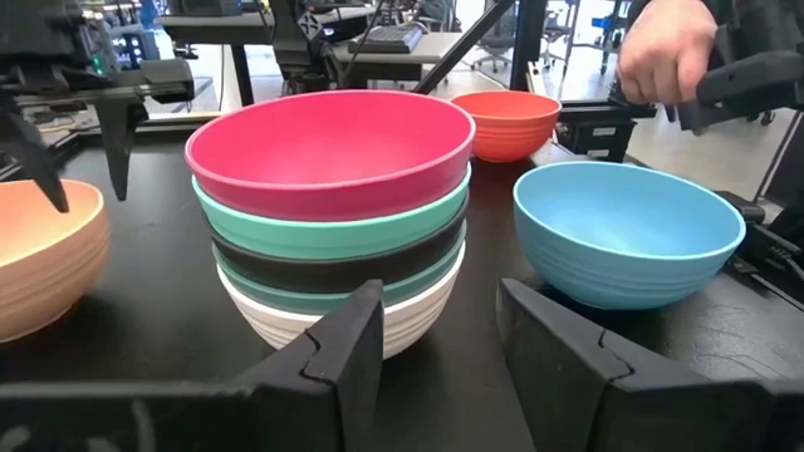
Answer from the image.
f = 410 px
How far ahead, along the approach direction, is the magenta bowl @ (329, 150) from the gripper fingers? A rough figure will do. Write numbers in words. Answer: nineteen centimetres
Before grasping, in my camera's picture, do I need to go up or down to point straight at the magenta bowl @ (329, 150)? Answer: up
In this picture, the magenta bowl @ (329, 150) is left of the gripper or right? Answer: left
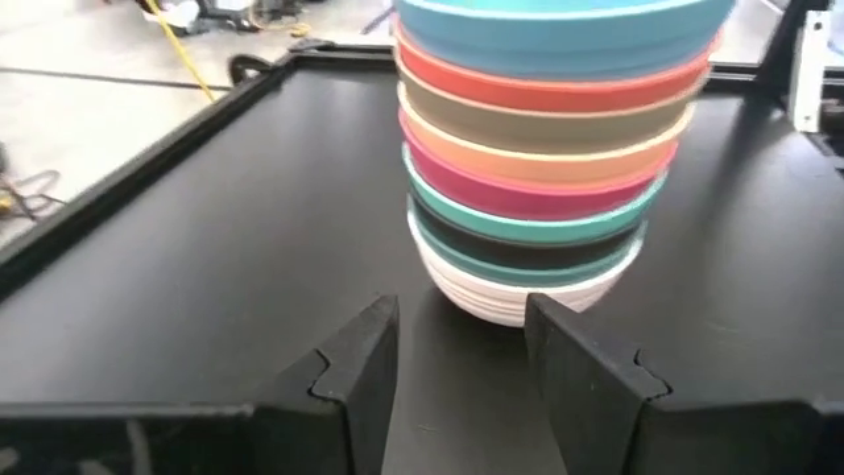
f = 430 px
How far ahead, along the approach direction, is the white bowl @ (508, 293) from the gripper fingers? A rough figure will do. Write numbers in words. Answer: eleven centimetres
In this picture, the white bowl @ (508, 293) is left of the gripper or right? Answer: right
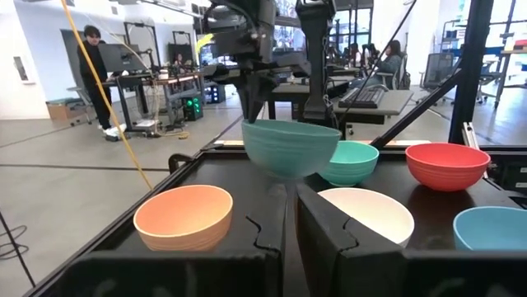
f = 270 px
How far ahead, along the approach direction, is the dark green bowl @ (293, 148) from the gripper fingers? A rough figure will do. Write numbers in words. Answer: twenty-two centimetres
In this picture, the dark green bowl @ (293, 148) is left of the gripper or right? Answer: right
